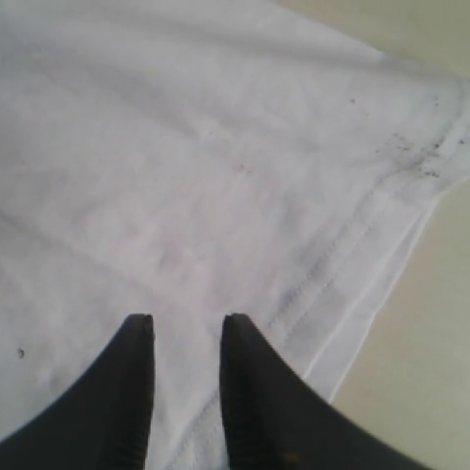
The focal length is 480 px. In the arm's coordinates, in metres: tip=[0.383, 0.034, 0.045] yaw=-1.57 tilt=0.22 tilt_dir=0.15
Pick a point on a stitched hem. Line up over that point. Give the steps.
Stitched hem: pixel (335, 265)
Spot straight below the gripper: (187, 277)
Gap right in the image ≈ 0.055 m
Gap up in the image ≈ 0.007 m
Image right, in the arm's axes = (cos(yaw), sin(yaw)) = (cos(-1.57), sin(-1.57)) = (0.001, -1.000)
Image up, in the arm's axes = (-sin(yaw), cos(yaw)) = (1.000, 0.001)
Move = gap right · image right + gap up · image up = 0.055 · (0.001, -1.000) + 0.007 · (1.000, 0.001) = (0.007, -0.055) m
Target = tip + move = (0.383, 0.034) + (0.007, -0.055) = (0.390, -0.021) m
Distance to move = √(0.007² + (-0.055)²) = 0.055 m
Lined up before moving (within 0.02 m)? 0.055 ≥ 0.02, so no
